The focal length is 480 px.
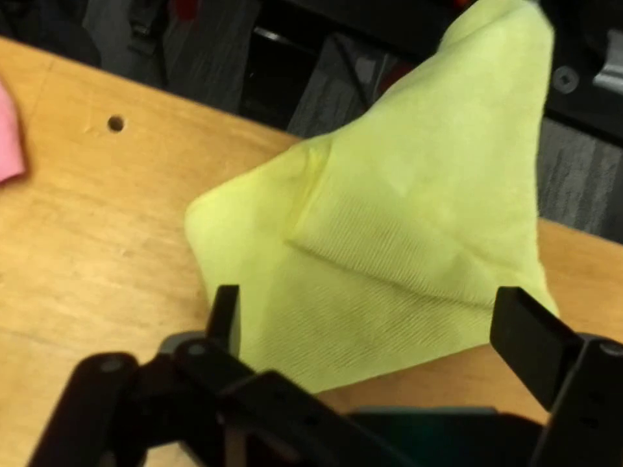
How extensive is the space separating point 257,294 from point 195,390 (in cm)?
13.4

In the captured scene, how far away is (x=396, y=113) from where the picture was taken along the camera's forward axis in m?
0.237

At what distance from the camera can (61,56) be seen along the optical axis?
1.054m

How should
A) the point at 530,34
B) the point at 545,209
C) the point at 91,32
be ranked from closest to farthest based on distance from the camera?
the point at 530,34
the point at 91,32
the point at 545,209

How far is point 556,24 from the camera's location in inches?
14.60

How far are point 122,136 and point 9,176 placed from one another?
2.26 inches

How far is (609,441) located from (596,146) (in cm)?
150.7

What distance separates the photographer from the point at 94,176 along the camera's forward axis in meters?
0.239

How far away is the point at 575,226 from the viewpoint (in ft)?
4.348

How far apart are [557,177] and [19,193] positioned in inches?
54.12

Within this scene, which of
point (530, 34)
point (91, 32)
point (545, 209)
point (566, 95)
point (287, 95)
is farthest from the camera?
point (545, 209)

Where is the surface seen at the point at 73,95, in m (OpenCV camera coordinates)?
(-0.125, -0.072, 0.242)

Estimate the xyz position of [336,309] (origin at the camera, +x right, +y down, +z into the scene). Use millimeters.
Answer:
(12, 39, 241)

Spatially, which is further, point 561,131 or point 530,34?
point 561,131

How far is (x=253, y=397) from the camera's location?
0.293ft

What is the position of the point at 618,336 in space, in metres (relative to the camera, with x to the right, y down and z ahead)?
(0.176, 0.059, 0.287)

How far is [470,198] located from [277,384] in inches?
7.00

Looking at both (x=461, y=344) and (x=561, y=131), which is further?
(x=561, y=131)

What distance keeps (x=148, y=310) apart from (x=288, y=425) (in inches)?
6.79

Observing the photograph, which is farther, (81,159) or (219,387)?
(81,159)

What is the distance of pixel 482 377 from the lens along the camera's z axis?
0.267m

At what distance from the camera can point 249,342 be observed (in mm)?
236

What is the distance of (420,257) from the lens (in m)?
0.235
